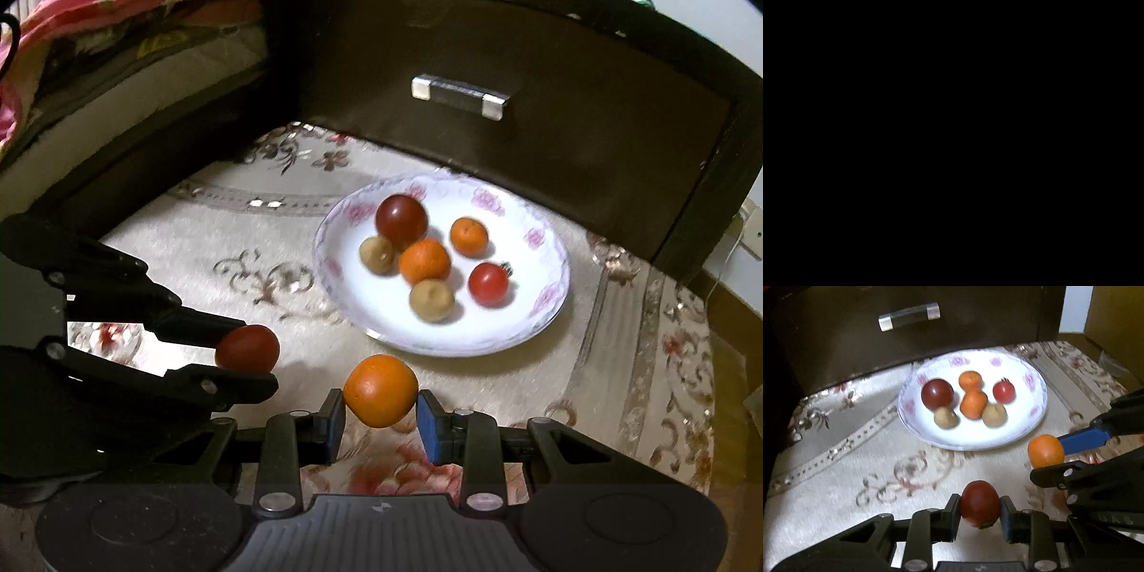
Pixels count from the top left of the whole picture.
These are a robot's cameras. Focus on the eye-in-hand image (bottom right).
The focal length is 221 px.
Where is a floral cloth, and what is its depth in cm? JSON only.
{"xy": [839, 485], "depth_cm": 21.3}
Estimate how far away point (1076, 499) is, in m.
0.11
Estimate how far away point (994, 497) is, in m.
0.15
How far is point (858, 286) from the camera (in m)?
0.21
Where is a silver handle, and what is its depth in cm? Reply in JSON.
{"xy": [908, 316], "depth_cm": 26.3}
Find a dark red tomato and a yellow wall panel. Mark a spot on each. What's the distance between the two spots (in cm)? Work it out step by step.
Dark red tomato: pixel (979, 503), depth ~ 14.5 cm
Yellow wall panel: pixel (1135, 293), depth ~ 47.5 cm
Gap in the image plane ~ 78.9 cm
Depth gap = 47.5 - 14.5 = 33.0 cm
Distance = sqrt(gap in the image plane**2 + depth gap**2) = sqrt(78.9**2 + 33.0**2) = 85.5 cm
